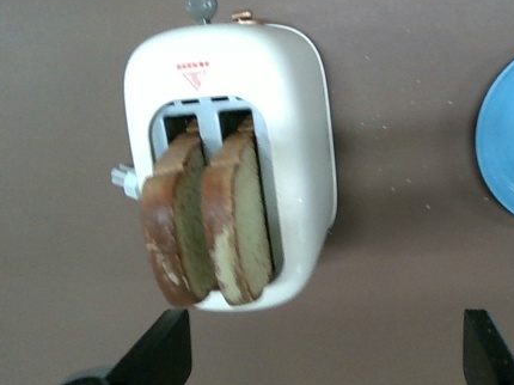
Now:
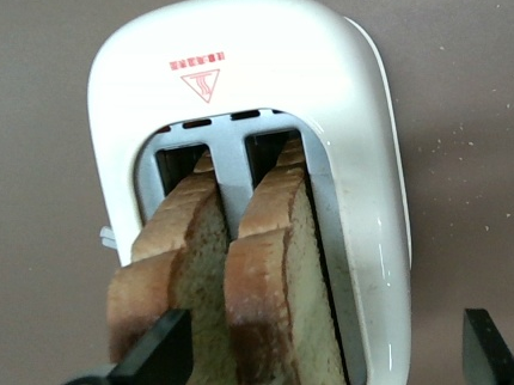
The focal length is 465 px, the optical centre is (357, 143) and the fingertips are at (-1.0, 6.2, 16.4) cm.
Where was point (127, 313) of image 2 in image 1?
[151, 198]
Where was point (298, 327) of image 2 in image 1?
[238, 214]
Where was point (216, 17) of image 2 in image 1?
[206, 40]
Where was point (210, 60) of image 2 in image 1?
[200, 65]
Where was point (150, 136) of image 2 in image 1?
[161, 107]
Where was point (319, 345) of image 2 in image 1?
[253, 232]
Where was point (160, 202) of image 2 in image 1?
[165, 148]
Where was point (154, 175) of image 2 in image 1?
[162, 131]
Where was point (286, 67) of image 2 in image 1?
[245, 73]
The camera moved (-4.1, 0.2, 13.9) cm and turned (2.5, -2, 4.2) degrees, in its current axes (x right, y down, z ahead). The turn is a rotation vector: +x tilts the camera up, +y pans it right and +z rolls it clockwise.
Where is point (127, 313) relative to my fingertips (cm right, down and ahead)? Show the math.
Match in image 1: (151, 198)
Lens distortion: small
Without the rotation = (151, 198) rotated by (-2.5, 2, -4.2) degrees = (174, 232)
Disparity in y = 232 - 313 = -81 px
Pixels from centre = 232 - 143 = 89 px
Depth = (focal length * move down - pixels from centre * move ahead) / disparity = (465 * 0.2 - 89 * 13.9) / (-81) = (93 - 1237.1) / (-81) = -1144.1 / (-81) = 14.1 cm
Right of the camera = (x - centre x) * depth / focal length = (127 - 357) * 14.1 / 465 = -7.0 cm
Down from the camera = (y - centre y) * depth / focal length = (313 - 143) * 14.1 / 465 = 5.2 cm
From the fingertips = (right, down, depth) - fingertips = (-7.0, 5.2, 14.1) - (-1.0, 6.2, 16.4) = (-6.0, -1.0, -2.3) cm
Between the fingers? no
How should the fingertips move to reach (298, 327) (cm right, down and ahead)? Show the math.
Match in image 1: (238, 214)
Lens distortion: small
Without the rotation = (238, 214) rotated by (-2.5, 2, -4.2) degrees = (260, 242)
Disparity in y = 242 - 327 = -85 px
Pixels from centre = 242 - 143 = 99 px
Depth = (focal length * move down - pixels from centre * move ahead) / disparity = (465 * 0.2 - 99 * 13.9) / (-85) = (93 - 1376.1) / (-85) = -1283.1 / (-85) = 15.1 cm
Right of the camera = (x - centre x) * depth / focal length = (298 - 357) * 15.1 / 465 = -1.9 cm
Down from the camera = (y - centre y) * depth / focal length = (327 - 143) * 15.1 / 465 = 6.0 cm
From the fingertips = (right, down, depth) - fingertips = (-1.9, 6.0, 15.1) - (-1.0, 6.2, 16.4) = (-0.9, -0.2, -1.3) cm
Between the fingers? yes
